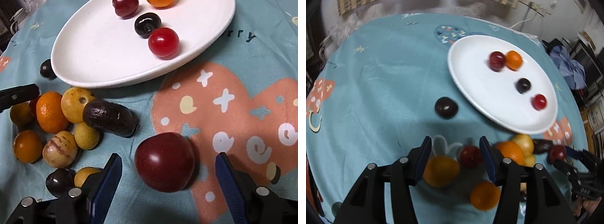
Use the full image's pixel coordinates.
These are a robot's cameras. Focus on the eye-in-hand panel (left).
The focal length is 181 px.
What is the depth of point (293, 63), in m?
0.144
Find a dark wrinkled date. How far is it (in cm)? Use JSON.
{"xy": [111, 117], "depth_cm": 13.4}
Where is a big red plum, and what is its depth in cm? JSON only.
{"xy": [165, 161], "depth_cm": 10.8}
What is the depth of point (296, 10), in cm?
18.0
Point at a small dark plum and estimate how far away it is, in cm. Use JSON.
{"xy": [59, 182], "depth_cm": 12.9}
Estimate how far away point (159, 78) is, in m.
0.176
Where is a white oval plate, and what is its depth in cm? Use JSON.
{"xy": [90, 56], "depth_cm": 22.0}
